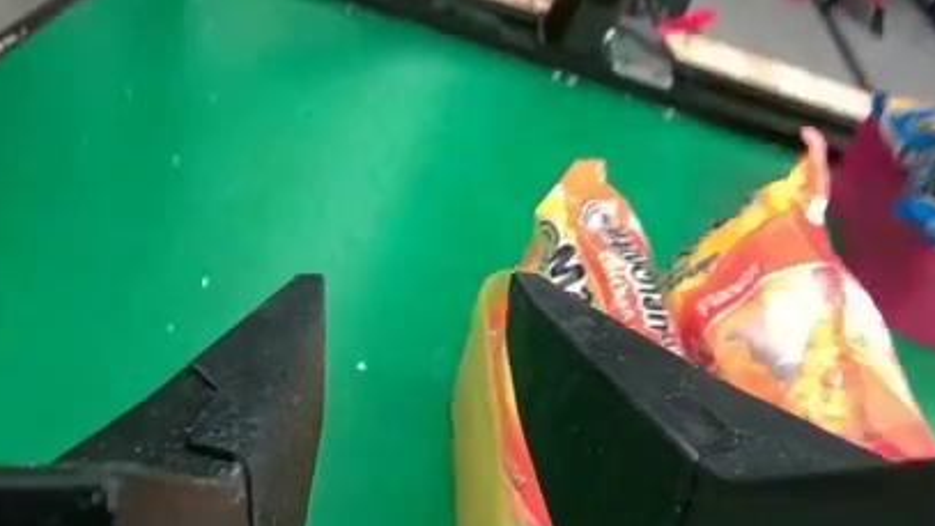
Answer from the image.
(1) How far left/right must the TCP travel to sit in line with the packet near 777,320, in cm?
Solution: 10.8 right
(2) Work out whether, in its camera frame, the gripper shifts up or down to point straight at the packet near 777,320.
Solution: down
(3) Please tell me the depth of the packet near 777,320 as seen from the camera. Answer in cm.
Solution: 21.2
